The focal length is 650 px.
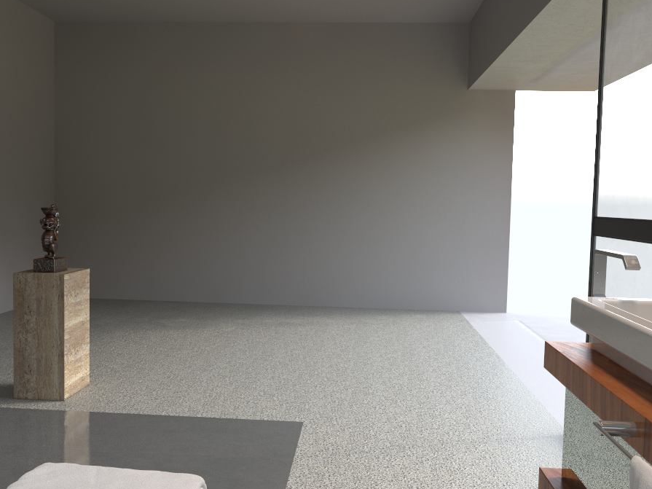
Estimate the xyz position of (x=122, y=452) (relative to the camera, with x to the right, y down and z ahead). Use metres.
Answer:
(-0.90, 0.92, 2.84)

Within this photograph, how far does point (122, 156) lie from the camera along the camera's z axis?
275 inches

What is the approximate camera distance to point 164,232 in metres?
7.00

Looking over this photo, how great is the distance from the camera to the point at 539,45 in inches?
189

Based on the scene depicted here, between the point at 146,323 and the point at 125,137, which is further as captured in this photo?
the point at 125,137

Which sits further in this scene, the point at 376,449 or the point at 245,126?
the point at 245,126

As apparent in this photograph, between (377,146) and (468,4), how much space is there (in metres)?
1.63

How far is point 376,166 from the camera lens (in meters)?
6.83

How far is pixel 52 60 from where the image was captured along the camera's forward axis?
6901mm

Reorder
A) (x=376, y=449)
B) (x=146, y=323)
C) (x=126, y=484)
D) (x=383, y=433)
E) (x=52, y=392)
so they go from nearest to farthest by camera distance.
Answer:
(x=126, y=484) → (x=376, y=449) → (x=383, y=433) → (x=52, y=392) → (x=146, y=323)

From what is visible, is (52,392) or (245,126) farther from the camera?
(245,126)

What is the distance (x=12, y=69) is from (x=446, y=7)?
4.19 meters

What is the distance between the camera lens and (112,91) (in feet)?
22.7

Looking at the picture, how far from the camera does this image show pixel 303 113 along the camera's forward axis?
269 inches

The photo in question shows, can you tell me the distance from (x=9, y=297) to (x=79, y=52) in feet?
8.94

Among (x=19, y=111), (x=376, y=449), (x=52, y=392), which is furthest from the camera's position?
(x=19, y=111)

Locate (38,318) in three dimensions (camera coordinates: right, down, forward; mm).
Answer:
(-1565, 401, 3497)

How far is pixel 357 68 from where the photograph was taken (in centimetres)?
677

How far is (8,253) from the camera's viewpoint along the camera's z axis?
6152mm

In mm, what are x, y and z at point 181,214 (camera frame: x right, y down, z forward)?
(-1573, -324, 6978)

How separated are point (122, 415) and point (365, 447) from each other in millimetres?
1281

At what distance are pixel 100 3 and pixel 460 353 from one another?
4.71 meters

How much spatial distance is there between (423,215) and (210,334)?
268 centimetres
